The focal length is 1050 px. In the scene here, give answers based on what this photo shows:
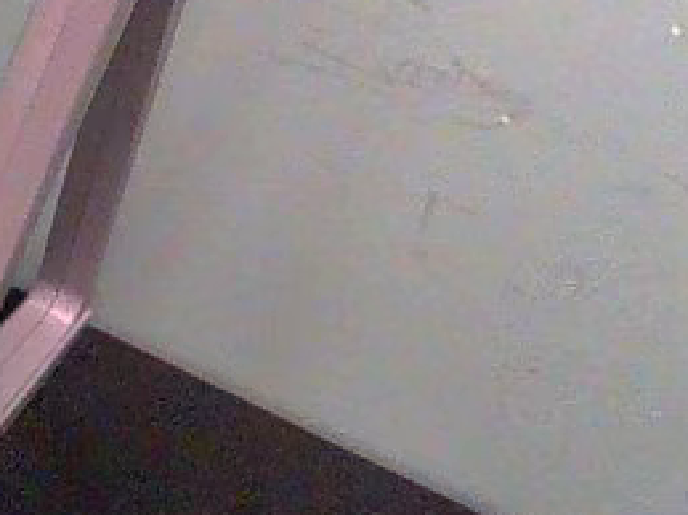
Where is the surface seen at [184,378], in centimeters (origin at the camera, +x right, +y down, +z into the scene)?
(-6.7, 5.1, 43.6)

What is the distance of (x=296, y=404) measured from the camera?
0.449 m

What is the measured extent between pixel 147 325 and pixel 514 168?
162 millimetres

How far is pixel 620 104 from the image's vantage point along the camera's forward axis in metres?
0.390

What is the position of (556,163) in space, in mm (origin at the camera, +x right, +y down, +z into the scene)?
(75, -35, 400)

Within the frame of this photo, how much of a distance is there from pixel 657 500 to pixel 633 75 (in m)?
0.173

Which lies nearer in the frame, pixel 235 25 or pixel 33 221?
pixel 33 221

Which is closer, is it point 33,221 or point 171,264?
point 33,221

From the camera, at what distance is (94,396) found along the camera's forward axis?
0.397 meters

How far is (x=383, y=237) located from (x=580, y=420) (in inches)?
4.20

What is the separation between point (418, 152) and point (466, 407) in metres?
0.108

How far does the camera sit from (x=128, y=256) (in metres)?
0.430

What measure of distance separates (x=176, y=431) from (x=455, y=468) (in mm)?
121

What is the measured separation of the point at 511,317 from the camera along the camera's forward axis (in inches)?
16.71

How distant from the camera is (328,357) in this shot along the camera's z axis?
0.438 meters

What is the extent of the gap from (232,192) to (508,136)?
0.106 metres

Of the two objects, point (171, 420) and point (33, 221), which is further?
point (171, 420)

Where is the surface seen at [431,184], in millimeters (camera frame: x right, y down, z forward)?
(32, -28, 408)

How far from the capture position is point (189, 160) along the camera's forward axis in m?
0.413

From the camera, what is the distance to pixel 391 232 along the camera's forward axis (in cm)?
41.6

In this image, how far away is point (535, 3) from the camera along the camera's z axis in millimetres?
379
